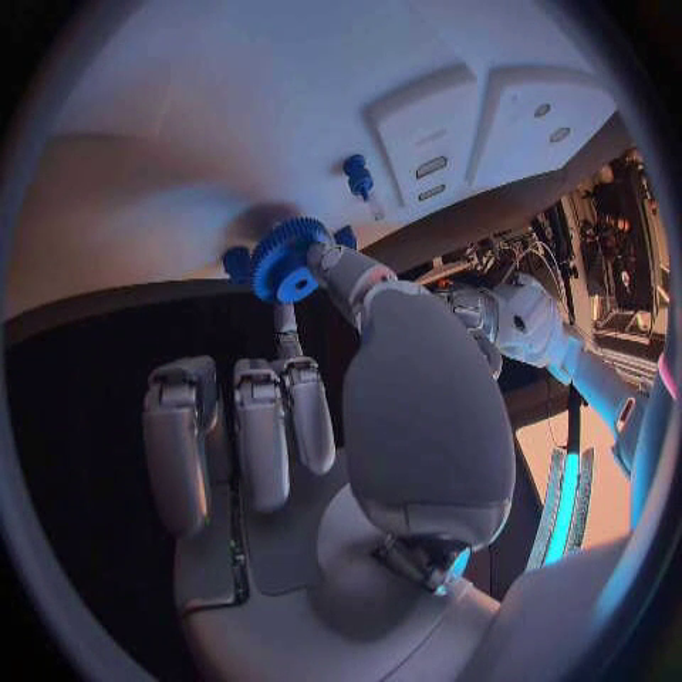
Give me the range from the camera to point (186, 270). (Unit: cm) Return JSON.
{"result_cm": 11.7}
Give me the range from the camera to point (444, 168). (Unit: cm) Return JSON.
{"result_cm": 10.0}
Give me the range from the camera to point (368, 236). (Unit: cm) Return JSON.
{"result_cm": 20.9}
